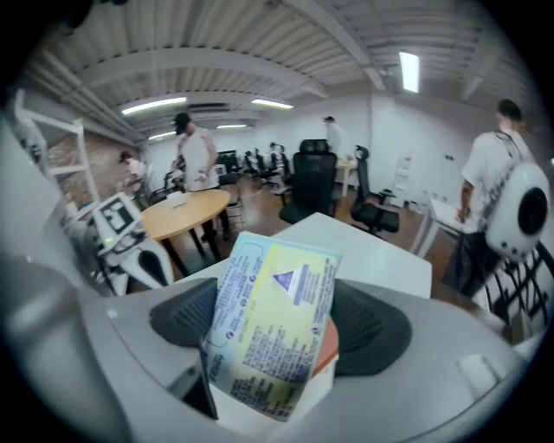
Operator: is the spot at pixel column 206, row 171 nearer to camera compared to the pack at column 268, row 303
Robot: No.
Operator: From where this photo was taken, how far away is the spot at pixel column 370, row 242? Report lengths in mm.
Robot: 461 millimetres.
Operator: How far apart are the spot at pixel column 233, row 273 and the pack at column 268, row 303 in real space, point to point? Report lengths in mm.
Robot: 31 millimetres.
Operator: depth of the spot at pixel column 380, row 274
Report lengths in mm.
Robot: 327 millimetres.
